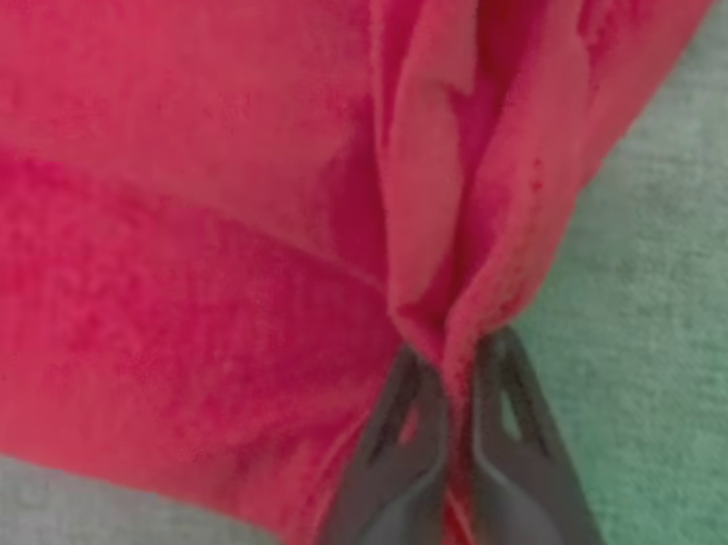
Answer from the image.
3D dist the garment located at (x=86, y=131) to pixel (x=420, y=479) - 6.4 cm
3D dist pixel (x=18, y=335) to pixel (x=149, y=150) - 3.4 cm
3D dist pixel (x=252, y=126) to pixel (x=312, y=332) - 2.8 cm
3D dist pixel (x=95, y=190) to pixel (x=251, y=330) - 2.8 cm
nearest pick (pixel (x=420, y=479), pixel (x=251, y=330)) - pixel (x=420, y=479)
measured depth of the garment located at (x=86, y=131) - 10.1 cm
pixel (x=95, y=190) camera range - 10.2 cm
